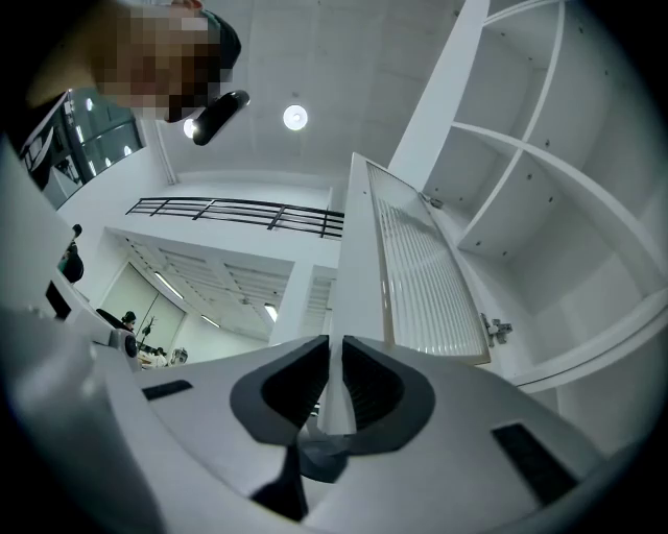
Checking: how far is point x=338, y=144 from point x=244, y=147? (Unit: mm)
Roughly 2583 millimetres

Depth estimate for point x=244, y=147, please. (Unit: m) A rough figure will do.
Roughly 3.43 metres

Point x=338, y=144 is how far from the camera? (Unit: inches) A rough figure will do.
Roughly 135 inches

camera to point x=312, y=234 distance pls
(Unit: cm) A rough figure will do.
Roughly 269 centimetres

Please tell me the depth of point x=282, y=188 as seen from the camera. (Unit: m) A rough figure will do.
Roughly 4.06 metres

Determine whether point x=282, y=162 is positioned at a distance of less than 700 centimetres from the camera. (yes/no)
Yes

